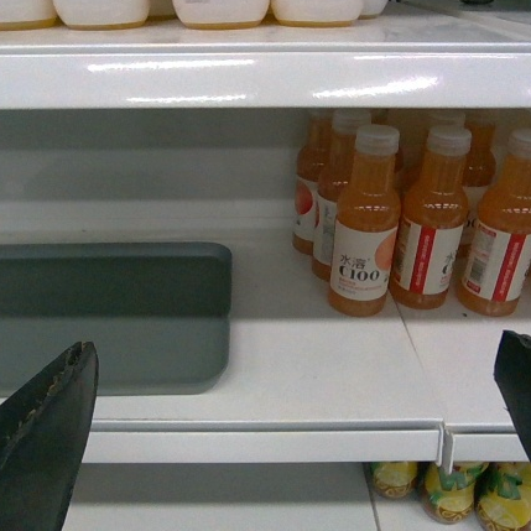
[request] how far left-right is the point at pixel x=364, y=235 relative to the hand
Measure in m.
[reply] 0.100 meters to the right
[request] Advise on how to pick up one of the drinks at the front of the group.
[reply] Grip one front bottle gently around its body, keep it upright, and draw it forward without knocking its neighbours.
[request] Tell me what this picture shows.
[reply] White shelves hold a dark grey-green tray on the left and a group of orange-coloured drink bottles with white caps on the right, with more items partly visible on the shelves above and below and dark gripper fingers at the sides.
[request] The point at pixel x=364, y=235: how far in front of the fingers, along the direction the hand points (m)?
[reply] ~0.358 meters
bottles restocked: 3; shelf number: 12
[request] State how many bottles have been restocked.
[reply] 3 bottles have been restocked.
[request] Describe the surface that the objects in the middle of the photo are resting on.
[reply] They are resting on a smooth white shelf that looks like part of a store display unit.
